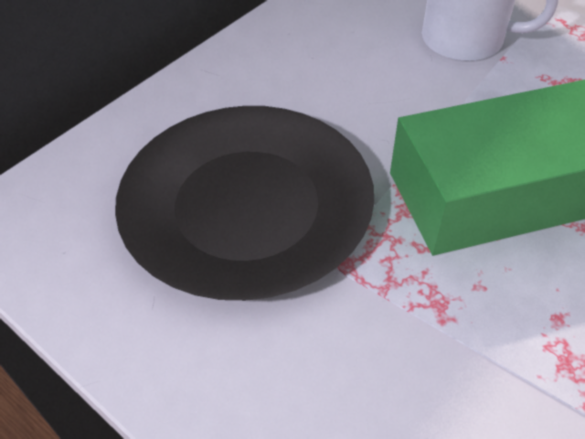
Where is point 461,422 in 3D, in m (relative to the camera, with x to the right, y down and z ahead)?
(0.101, 0.122, 0.383)

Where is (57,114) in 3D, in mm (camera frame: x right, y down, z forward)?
(-214, -95, 580)

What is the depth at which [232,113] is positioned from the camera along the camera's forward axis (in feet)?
1.75

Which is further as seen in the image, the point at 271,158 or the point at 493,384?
the point at 271,158

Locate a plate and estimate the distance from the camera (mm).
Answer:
(244,203), 487 mm

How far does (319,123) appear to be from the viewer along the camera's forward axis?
52.3 cm

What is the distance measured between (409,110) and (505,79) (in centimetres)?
9.9

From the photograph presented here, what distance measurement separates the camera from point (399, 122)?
46.2cm

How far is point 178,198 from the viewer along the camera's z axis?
1.612 feet

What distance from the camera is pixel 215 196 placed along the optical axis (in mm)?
492

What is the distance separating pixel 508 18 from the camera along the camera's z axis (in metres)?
0.58

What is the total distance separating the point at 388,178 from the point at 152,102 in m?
0.23

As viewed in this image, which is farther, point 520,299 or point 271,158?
point 271,158

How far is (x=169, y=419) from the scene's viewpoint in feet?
1.27

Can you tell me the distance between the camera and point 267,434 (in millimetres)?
380

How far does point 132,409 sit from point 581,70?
0.49m

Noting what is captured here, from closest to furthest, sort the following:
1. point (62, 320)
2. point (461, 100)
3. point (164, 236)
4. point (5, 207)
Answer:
1. point (62, 320)
2. point (164, 236)
3. point (5, 207)
4. point (461, 100)

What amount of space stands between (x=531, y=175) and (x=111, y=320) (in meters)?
0.30
